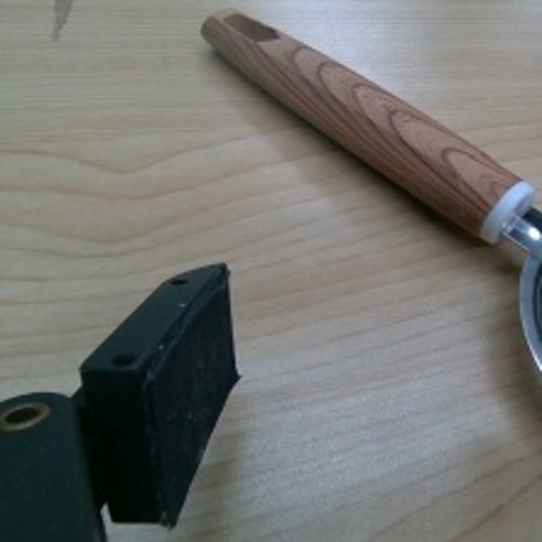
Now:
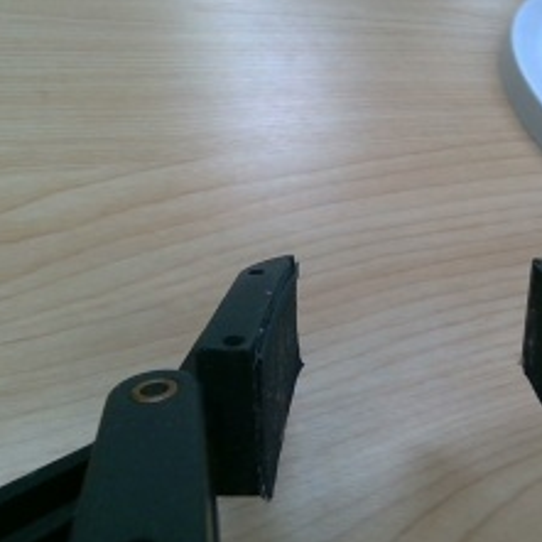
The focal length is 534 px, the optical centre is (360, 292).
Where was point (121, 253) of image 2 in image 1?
[245, 212]
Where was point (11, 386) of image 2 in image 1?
hidden
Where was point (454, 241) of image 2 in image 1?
out of view
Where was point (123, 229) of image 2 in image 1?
[246, 189]
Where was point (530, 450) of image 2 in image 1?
out of view
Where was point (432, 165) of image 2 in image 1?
[540, 135]
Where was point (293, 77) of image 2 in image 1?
[397, 45]
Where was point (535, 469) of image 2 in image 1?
out of view
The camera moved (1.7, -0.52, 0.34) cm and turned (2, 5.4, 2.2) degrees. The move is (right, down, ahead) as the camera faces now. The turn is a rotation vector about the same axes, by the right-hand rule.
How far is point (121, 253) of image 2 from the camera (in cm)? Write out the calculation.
Match in image 1: (245, 212)
Lens distortion: small
Without the rotation = (245, 212) rotated by (-2, -5.4, -2.2) degrees = (189, 235)
Disparity in x = 189 − 121 = 68 px
Pixels from centre = 189 − 360 = -171 px
Depth = (focal length × move right − pixels from centre × move ahead) / disparity = (534 × 1.7 − (-171) × 0.34) / 68 = (907.8 − (-58.14)) / 68 = 965.94 / 68 = 14.2 cm
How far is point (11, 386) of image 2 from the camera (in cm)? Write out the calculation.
Match in image 1: hidden, so can't triangulate
Estimated depth ≈ 11.5 cm
